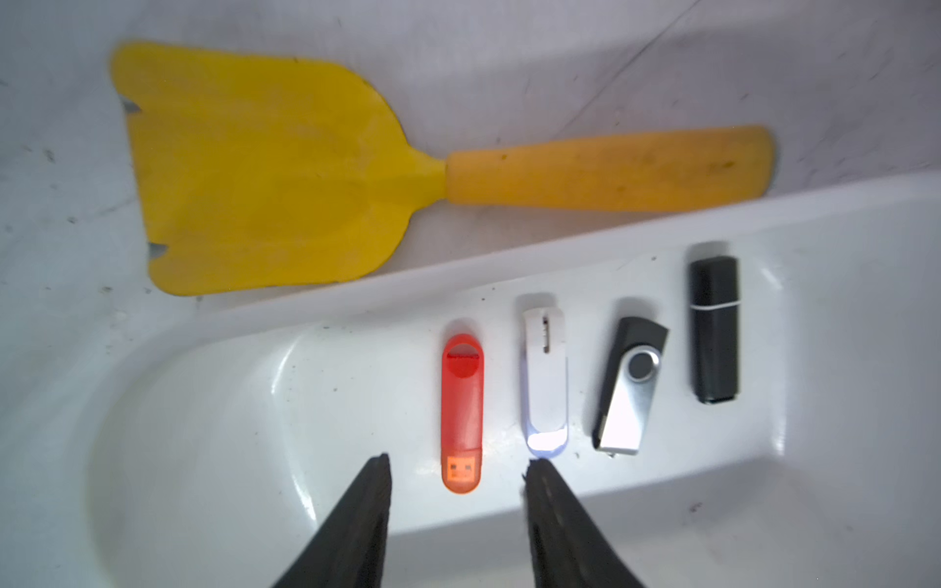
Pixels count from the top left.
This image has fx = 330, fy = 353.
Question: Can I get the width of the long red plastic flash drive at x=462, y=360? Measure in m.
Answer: 0.017 m

